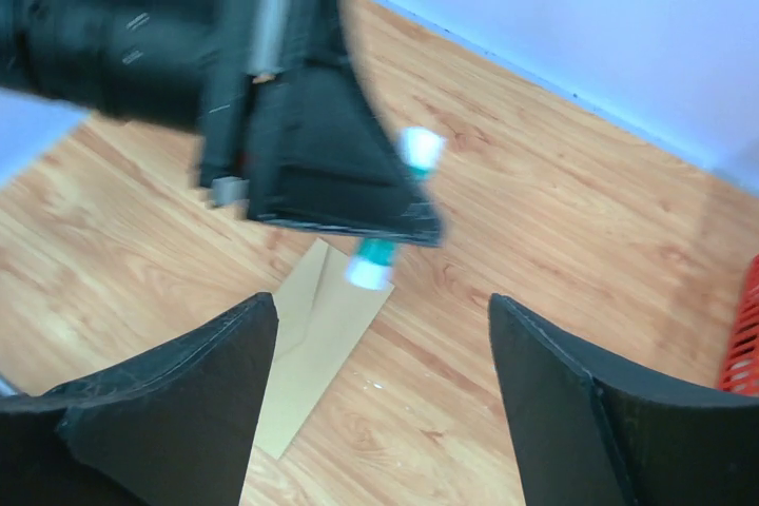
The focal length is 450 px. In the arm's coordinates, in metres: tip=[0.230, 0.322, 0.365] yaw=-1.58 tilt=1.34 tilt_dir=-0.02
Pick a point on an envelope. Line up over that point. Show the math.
Envelope: at (329, 310)
Spot straight below the gripper: (371, 420)
Error right in the picture ≈ -0.049 m
Error up in the picture ≈ 0.118 m
Picture right, in the arm's axes = (cos(yaw), sin(yaw)) = (cos(-1.58), sin(-1.58)) = (-0.009, -1.000)
Picture up, in the arm's axes = (-sin(yaw), cos(yaw)) = (1.000, -0.009)
Move = error right × picture right + error up × picture up = -0.049 × (-0.009, -1.000) + 0.118 × (1.000, -0.009) = (0.118, 0.048) m
New position = tip + move = (0.230, 0.322) + (0.118, 0.048) = (0.348, 0.370) m
Length of the move = √(0.118² + 0.048²) = 0.127 m
Lined up already (within 0.02 m)? 0.127 ≥ 0.02, so no
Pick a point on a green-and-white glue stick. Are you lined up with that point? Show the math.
Green-and-white glue stick: at (369, 269)
Spot straight below the gripper: (371, 420)
Error right in the picture ≈ 0.000 m
Error up in the picture ≈ 0.034 m
Picture right, in the arm's axes = (cos(yaw), sin(yaw)) = (cos(-1.58), sin(-1.58)) = (-0.009, -1.000)
Picture up, in the arm's axes = (-sin(yaw), cos(yaw)) = (1.000, -0.009)
Move = error right × picture right + error up × picture up = 0.000 × (-0.009, -1.000) + 0.034 × (1.000, -0.009) = (0.034, 0.000) m
New position = tip + move = (0.230, 0.322) + (0.034, 0.000) = (0.264, 0.322) m
Length of the move = √(0.034² + 0.000²) = 0.034 m
Lined up (within 0.02 m)? 0.034 ≥ 0.02, so no
